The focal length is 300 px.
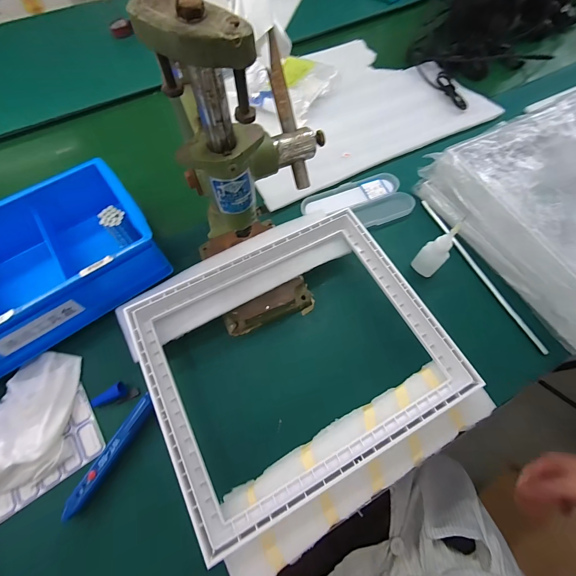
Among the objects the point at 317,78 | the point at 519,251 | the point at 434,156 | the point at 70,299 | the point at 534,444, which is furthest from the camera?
the point at 534,444

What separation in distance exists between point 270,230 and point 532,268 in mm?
360

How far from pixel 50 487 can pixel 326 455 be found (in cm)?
32.2

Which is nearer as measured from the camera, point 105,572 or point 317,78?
point 105,572

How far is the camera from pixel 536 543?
0.86 m

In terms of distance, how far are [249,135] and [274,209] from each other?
0.25 m

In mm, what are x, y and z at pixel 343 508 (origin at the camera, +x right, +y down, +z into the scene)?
(56, 223, 303)

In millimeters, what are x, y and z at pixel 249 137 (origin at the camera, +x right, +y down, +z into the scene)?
(-31, -120, 235)

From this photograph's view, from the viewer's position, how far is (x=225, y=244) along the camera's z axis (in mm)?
430

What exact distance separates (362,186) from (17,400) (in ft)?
1.89

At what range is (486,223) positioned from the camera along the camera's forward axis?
1.407ft

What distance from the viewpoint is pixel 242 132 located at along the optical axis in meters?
0.24

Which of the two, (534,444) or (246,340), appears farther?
(534,444)

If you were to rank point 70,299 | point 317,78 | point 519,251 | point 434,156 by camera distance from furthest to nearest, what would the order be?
point 317,78 > point 434,156 > point 519,251 > point 70,299

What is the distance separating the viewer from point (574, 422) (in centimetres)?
98.2

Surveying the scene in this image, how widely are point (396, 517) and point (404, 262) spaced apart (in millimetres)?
373

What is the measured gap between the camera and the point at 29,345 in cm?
37.9

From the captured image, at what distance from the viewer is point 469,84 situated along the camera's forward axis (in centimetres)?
63.9

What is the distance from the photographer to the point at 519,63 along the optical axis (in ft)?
2.07

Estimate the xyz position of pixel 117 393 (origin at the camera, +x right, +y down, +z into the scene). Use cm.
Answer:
(-21.1, 12.9, 36.8)

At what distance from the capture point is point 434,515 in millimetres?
430

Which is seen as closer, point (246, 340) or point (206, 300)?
point (206, 300)

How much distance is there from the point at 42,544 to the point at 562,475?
66.6 centimetres
